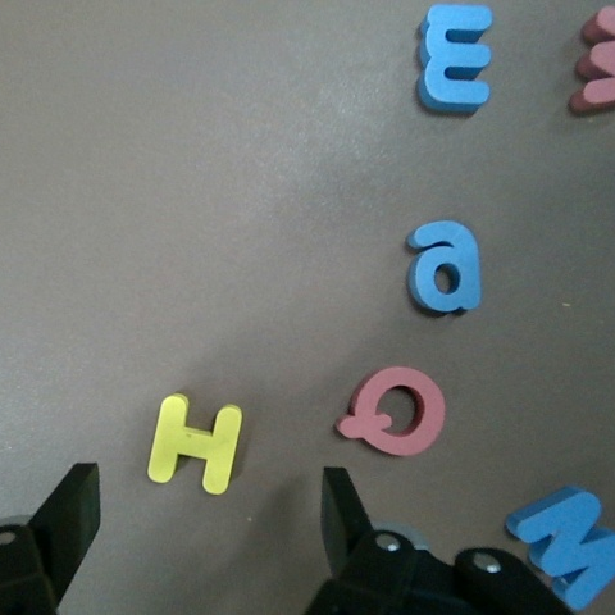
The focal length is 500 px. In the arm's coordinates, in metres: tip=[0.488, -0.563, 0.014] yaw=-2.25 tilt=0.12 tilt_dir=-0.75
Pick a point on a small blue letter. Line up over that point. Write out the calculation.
Small blue letter: at (455, 60)
Going straight down, the gripper lands at: (212, 487)
Gap right in the image ≈ 0.093 m
Gap up in the image ≈ 0.154 m
Image right, in the arm's axes = (cos(yaw), sin(yaw)) = (cos(-2.25), sin(-2.25)) = (-0.628, -0.778)
Image up, in the arm's axes = (-sin(yaw), cos(yaw)) = (0.778, -0.628)
Move = gap right × image right + gap up × image up = 0.093 × (-0.628, -0.778) + 0.154 × (0.778, -0.628) = (0.061, -0.169) m
New position = tip + move = (0.488, -0.563) + (0.061, -0.169) = (0.549, -0.732) m
Length of the move = √(0.061² + (-0.169)²) = 0.180 m
Lined up before moving (within 0.02 m)? 0.180 ≥ 0.02, so no
